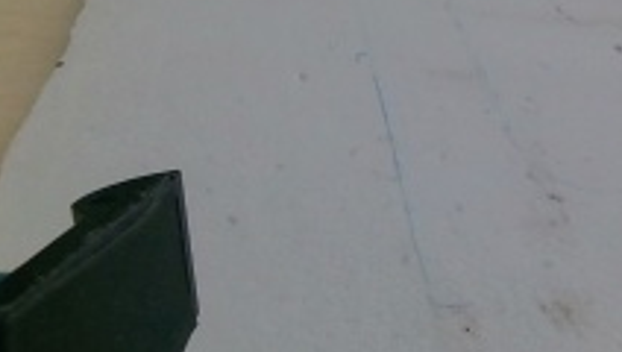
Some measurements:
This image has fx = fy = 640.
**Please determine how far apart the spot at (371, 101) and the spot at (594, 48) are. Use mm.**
about 142 millimeters

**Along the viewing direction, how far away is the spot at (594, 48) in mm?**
about 328 millimeters

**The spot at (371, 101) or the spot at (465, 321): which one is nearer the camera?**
the spot at (465, 321)

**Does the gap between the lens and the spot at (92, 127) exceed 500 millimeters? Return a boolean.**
false

